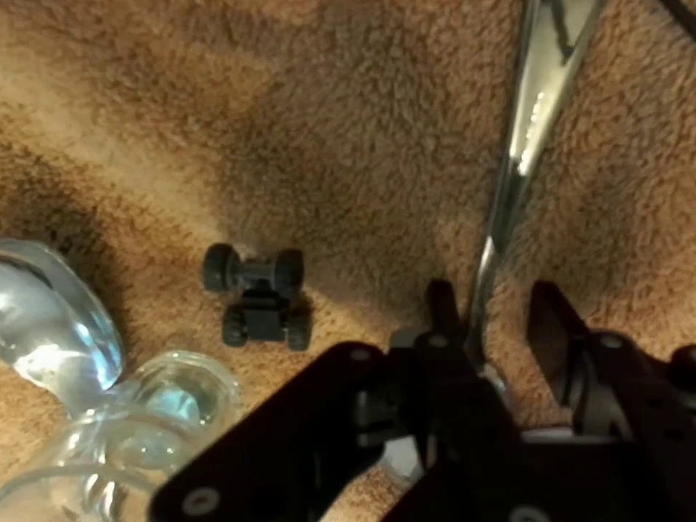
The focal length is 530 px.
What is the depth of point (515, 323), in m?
0.167
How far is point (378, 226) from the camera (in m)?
0.155
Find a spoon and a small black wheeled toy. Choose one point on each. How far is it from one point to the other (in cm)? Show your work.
Spoon: pixel (542, 108), depth ≈ 14.2 cm
Small black wheeled toy: pixel (263, 296), depth ≈ 15.6 cm
Gap in the image plane ≈ 9.3 cm
Depth gap = 15.6 − 14.2 = 1.4 cm
Distance = √(gap in the image plane² + depth gap²) = √(9.3² + 1.4²) = 9.4 cm
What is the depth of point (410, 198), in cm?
15.2
